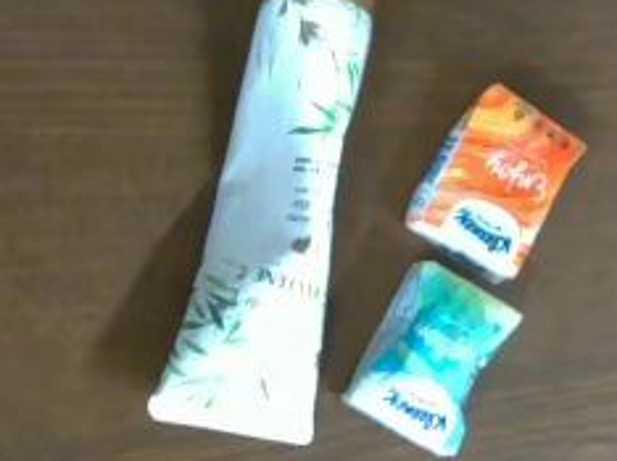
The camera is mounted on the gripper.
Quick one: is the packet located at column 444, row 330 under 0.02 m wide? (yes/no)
No
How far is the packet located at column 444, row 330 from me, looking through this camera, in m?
0.365 m
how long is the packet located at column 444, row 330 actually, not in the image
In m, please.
0.073 m
